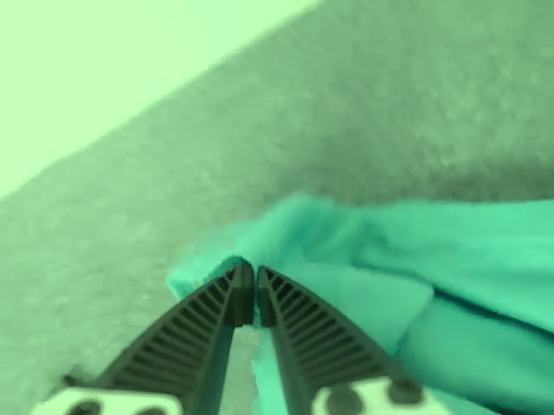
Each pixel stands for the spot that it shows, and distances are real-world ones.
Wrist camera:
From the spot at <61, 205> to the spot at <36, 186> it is 0.04 m.
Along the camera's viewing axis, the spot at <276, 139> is 0.36 m out.
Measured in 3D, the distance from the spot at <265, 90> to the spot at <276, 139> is 0.05 m.
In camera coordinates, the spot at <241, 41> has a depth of 0.39 m.
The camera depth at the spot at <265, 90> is 0.37 m.
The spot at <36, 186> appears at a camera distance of 0.40 m.
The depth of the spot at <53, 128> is 0.37 m.
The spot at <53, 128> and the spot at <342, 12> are 0.30 m apart.
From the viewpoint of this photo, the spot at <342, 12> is 0.38 m away.
